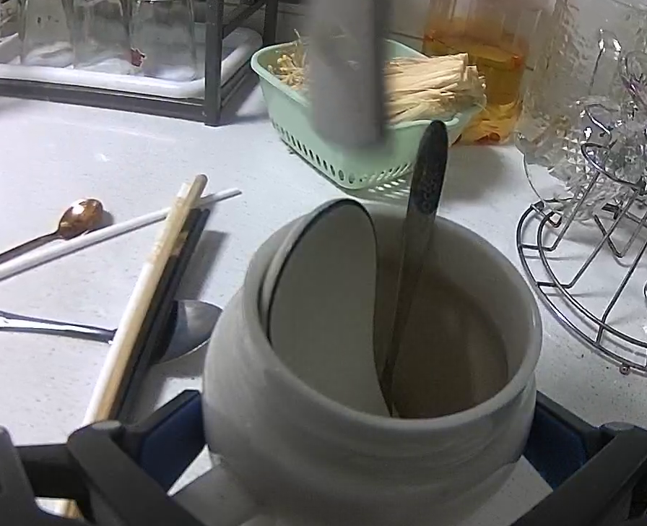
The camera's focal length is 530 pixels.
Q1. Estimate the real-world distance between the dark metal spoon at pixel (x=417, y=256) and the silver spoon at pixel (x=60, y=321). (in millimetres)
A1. ~201 millimetres

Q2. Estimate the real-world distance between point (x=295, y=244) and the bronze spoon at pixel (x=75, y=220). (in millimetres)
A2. ~227 millimetres

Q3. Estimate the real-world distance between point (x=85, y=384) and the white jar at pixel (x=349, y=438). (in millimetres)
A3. ~181 millimetres

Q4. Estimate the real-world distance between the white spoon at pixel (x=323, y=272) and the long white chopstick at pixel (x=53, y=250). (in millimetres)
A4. ~230 millimetres

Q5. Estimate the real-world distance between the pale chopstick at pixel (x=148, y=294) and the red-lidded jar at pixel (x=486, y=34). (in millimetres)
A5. ~309 millimetres

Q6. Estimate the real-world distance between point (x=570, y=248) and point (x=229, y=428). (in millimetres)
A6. ~305 millimetres

